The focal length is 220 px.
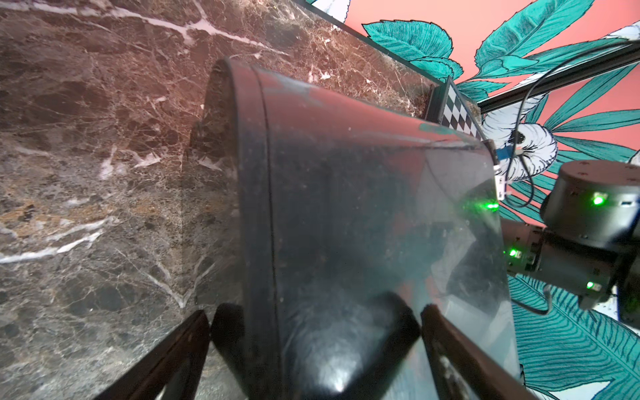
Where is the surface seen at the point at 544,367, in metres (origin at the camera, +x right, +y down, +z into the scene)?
(0.635, 0.449, 0.617)

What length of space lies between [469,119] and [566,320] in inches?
22.07

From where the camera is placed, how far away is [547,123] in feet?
2.023

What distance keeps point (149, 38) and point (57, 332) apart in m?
0.239

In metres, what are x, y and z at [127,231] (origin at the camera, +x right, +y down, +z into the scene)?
(-0.157, 0.029, 0.188)

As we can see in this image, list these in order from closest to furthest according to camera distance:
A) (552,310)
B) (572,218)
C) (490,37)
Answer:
(572,218) → (490,37) → (552,310)

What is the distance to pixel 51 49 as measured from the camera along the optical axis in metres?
0.174

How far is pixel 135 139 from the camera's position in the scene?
0.650 feet

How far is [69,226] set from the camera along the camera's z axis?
16.9 cm

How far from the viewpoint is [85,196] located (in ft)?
0.578

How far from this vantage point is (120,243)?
0.185m

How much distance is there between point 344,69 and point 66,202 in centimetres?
35.8

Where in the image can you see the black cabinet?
(346, 208)

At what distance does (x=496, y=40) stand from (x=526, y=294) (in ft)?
2.124

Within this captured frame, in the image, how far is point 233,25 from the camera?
0.259m

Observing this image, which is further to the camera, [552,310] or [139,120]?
[552,310]

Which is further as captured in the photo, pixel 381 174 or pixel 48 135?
pixel 48 135

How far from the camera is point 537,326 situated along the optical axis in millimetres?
629
